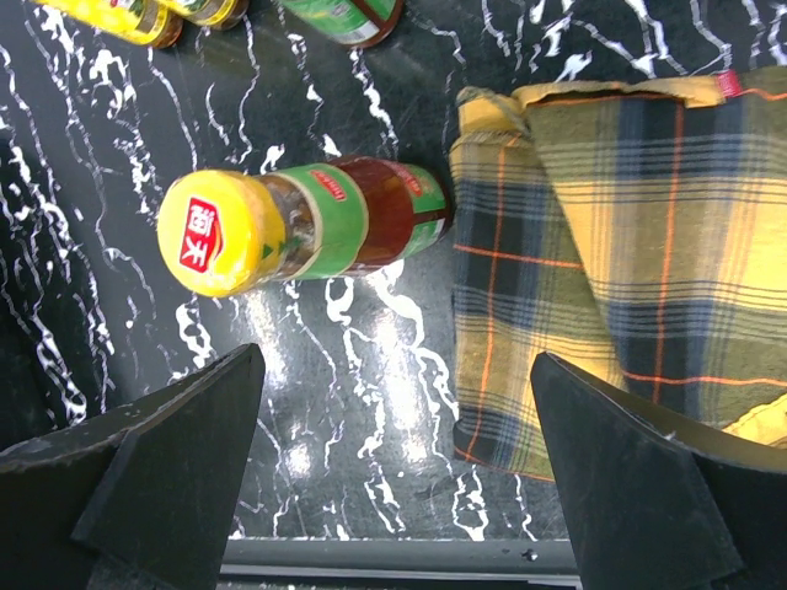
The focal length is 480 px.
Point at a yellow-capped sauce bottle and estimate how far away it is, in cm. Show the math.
Pixel: (346, 215)
Endpoints: (296, 168), (313, 278)
Size in the image = √((313 − 296)² + (278 − 168)²) = 111 px
Physical size ≈ 3.6 cm
Depth = focal length × physical size ÷ size in the image = 480 × 3.6 ÷ 111 = 15.6 cm
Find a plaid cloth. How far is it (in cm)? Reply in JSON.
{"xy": [621, 218], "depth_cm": 22.0}
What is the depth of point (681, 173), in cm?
20.9
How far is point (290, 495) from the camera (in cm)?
37.6
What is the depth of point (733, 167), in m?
0.202
